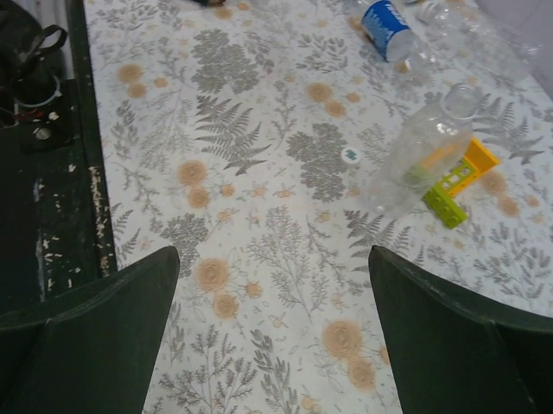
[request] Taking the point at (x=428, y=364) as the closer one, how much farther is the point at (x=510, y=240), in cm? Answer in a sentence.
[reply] The depth gap between the point at (x=428, y=364) and the farther point at (x=510, y=240) is 35.6 cm.
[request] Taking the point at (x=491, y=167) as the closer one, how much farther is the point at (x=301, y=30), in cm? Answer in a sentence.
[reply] The depth gap between the point at (x=491, y=167) and the farther point at (x=301, y=30) is 13.1 cm.
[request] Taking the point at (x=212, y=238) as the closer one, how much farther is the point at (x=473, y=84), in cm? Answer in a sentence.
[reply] The depth gap between the point at (x=212, y=238) and the farther point at (x=473, y=84) is 12.2 cm.
